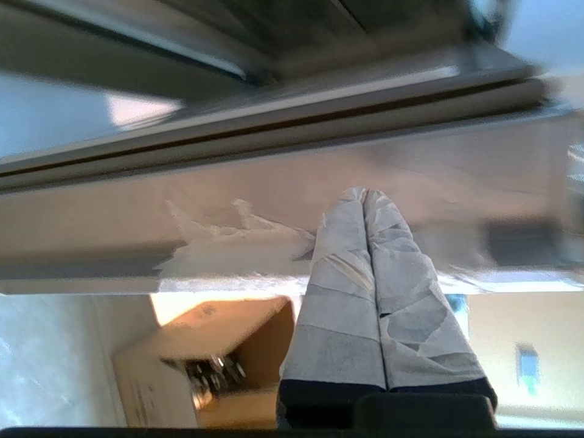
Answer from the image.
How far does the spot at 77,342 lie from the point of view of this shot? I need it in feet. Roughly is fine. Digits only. 4
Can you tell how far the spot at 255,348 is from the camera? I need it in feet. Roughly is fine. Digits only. 6
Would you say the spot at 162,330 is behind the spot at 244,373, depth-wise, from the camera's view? No.
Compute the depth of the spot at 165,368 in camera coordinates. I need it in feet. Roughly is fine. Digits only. 5
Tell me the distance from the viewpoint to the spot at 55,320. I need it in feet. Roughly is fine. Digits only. 4
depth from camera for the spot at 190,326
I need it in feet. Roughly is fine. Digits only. 5
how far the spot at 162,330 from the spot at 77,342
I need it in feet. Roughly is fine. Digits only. 1
